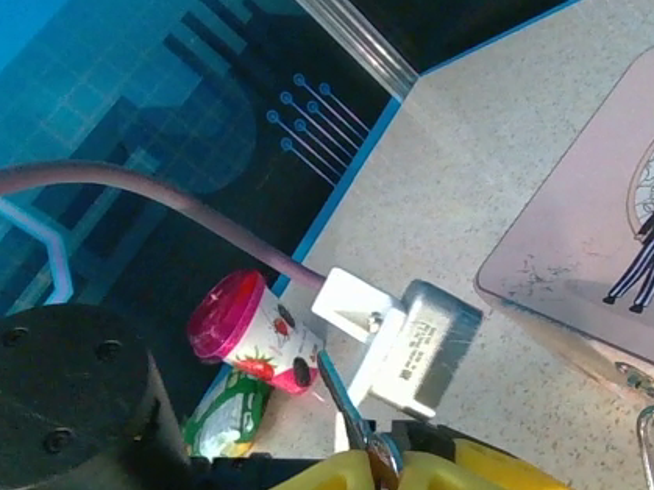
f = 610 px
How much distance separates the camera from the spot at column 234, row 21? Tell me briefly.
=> Maybe 86.6cm.
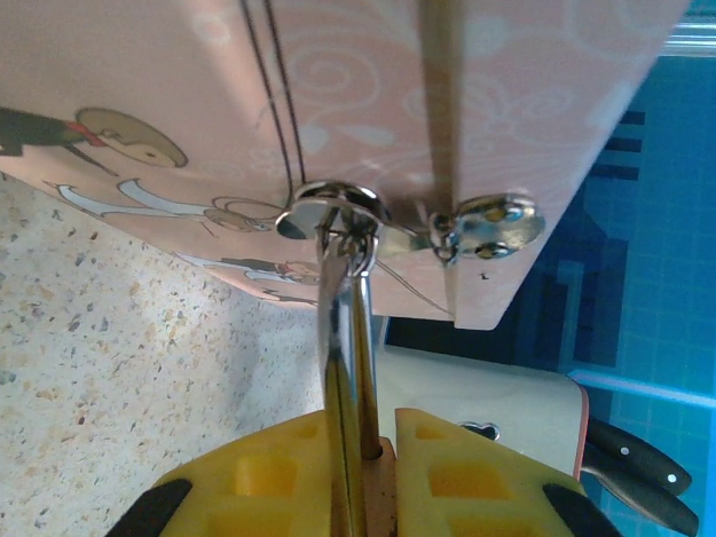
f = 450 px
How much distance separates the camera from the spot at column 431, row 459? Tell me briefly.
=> Maybe 6.9cm.
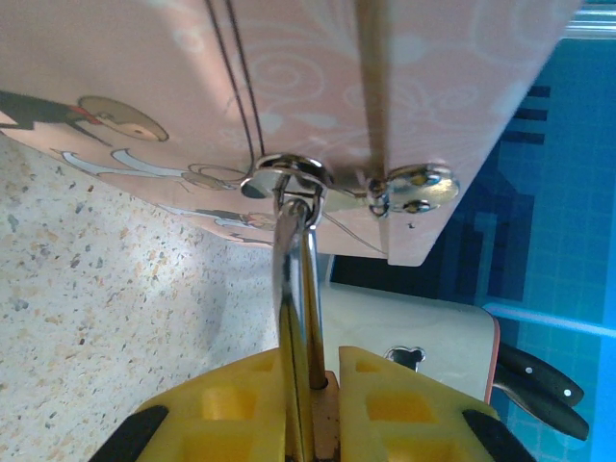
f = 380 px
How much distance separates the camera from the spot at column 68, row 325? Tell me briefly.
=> Maybe 11.4cm.
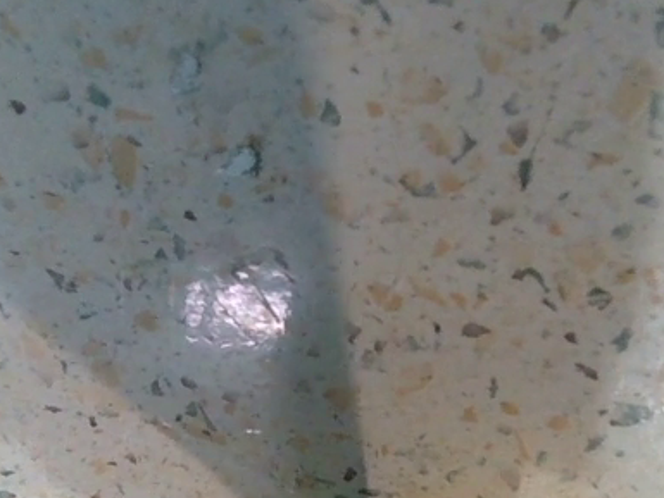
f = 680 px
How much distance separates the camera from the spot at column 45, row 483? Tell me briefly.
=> Maybe 9.8cm.
